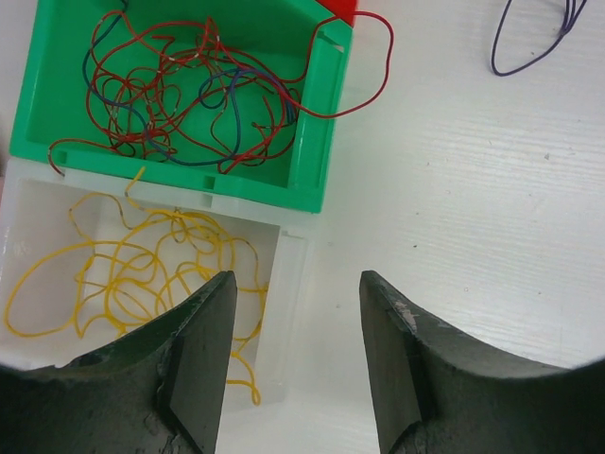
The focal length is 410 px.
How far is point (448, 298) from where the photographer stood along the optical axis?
0.273 m

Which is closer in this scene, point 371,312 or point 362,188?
point 371,312

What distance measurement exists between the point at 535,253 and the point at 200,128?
9.64 inches

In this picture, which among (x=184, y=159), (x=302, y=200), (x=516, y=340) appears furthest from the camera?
(x=184, y=159)

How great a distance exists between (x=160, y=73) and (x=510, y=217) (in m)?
0.260

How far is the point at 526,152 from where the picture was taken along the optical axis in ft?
0.883

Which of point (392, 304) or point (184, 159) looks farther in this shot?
point (184, 159)

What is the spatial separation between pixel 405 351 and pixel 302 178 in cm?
17.2

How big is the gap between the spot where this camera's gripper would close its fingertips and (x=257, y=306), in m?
0.146

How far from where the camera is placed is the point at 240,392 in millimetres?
289

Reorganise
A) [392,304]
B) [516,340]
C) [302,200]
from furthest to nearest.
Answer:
[516,340] > [302,200] > [392,304]

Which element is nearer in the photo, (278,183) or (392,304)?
(392,304)

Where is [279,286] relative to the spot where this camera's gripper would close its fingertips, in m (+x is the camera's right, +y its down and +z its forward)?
(-0.012, 0.017, 0.099)

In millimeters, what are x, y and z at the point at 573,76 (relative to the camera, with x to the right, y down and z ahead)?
(178, -99, 267)

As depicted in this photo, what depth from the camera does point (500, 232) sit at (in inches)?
10.61

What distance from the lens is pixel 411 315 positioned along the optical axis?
9.9cm

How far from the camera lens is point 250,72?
11.29 inches

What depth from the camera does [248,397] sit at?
11.36 inches

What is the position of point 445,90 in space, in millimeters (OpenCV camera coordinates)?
(98, -93, 278)

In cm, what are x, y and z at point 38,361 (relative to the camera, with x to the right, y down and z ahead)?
(-15.7, 8.0, 24.0)

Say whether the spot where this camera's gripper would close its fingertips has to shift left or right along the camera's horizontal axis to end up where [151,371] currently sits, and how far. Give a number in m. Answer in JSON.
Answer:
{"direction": "left", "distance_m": 0.023}

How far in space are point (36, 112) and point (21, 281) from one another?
0.101 metres

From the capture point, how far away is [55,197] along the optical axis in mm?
255

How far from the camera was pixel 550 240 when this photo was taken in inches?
10.44

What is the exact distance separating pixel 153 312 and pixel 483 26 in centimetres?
30.5

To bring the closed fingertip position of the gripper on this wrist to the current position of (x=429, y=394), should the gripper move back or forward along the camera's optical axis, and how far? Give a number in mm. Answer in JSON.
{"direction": "back", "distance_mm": 80}

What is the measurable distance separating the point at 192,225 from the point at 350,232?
112 mm
